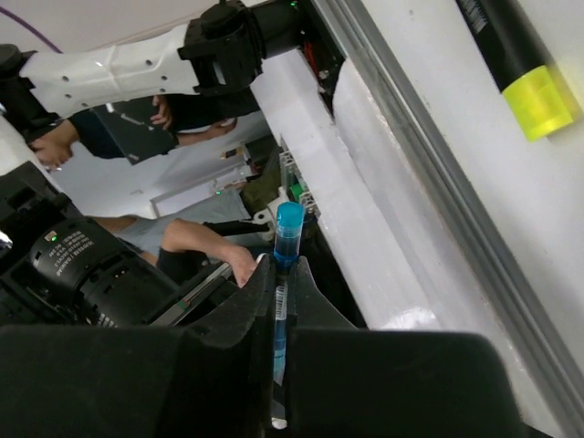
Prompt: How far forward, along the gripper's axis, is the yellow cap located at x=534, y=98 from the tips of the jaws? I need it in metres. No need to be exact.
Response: 0.08 metres

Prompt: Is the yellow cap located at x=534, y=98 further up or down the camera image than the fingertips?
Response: up

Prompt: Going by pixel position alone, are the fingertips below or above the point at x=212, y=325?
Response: above

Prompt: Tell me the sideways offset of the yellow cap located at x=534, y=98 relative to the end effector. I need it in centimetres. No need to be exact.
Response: right by 13 centimetres

